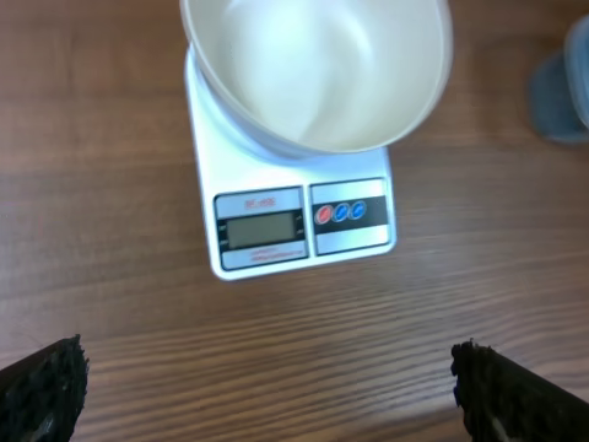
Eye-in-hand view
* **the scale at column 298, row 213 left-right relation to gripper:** right
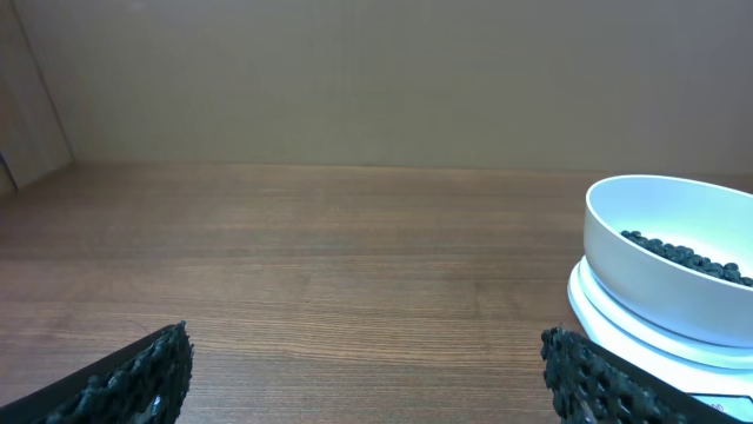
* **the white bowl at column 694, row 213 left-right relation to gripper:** right
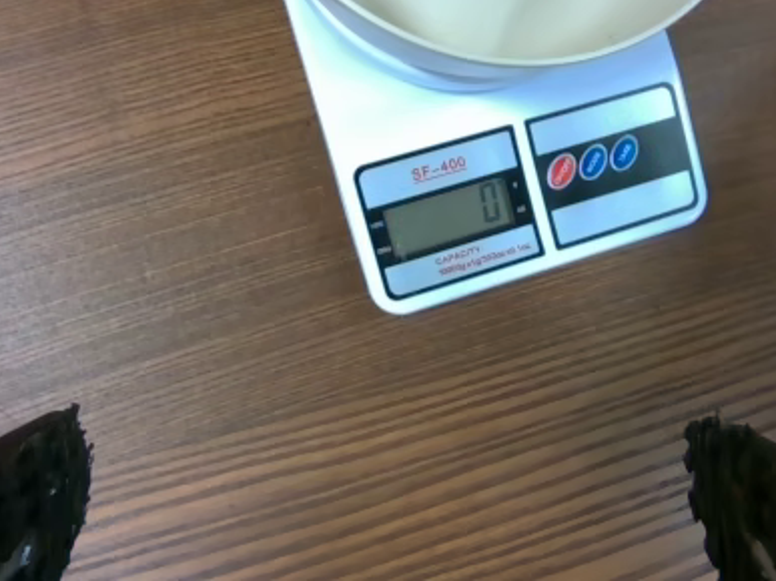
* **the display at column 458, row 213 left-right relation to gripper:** right
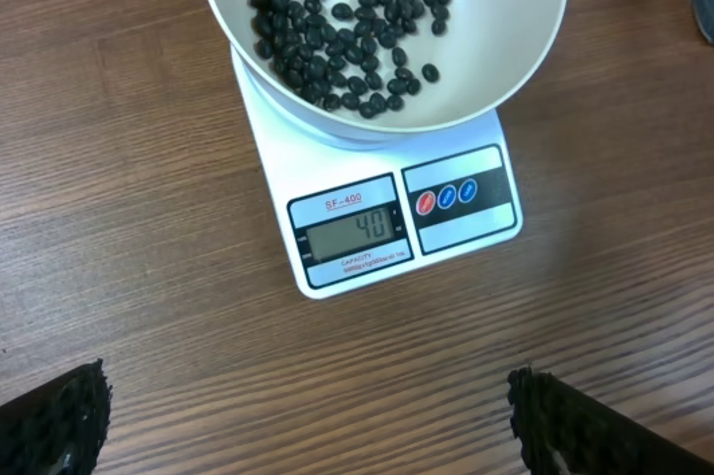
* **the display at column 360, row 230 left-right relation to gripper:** right
